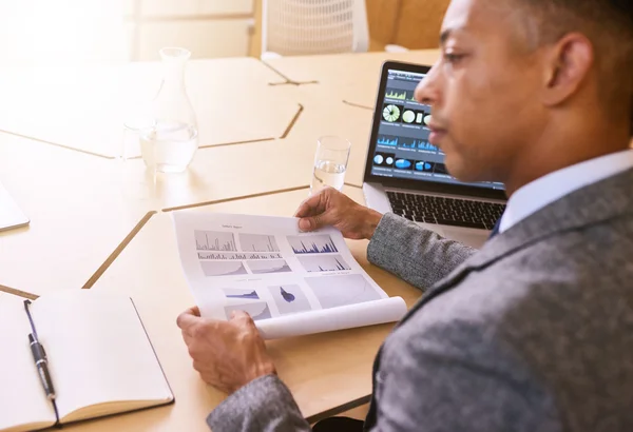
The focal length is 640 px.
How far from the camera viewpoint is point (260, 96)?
199 centimetres

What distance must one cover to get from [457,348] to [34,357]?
0.57 meters

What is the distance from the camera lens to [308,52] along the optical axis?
112 inches

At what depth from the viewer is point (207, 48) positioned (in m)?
3.74

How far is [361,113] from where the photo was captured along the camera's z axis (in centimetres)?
196

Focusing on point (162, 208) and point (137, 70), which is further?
point (137, 70)

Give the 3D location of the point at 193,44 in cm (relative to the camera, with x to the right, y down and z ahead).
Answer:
(-70, -98, 368)

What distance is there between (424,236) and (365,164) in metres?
0.34

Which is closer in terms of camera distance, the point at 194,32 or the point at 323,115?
the point at 323,115

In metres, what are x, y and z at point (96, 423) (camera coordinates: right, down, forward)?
(-0.28, 0.26, 0.81)

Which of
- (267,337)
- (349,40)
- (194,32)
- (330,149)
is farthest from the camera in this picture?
(194,32)

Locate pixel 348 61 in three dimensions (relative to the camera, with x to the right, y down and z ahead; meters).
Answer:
(0.12, -0.57, 2.40)

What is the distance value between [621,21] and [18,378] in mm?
845

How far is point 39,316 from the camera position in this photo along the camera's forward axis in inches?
36.9

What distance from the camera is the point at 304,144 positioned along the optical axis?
67.6 inches

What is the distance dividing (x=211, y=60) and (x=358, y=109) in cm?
56

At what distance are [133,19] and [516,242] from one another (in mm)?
3134

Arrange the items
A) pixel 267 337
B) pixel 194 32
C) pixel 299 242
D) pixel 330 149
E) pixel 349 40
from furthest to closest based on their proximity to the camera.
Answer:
pixel 194 32 > pixel 349 40 > pixel 330 149 > pixel 299 242 > pixel 267 337

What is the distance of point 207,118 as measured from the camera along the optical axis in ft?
5.82

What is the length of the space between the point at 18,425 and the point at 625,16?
0.84 m

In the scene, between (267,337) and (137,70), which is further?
(137,70)

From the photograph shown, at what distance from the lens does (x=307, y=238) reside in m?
1.24

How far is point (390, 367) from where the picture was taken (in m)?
0.71
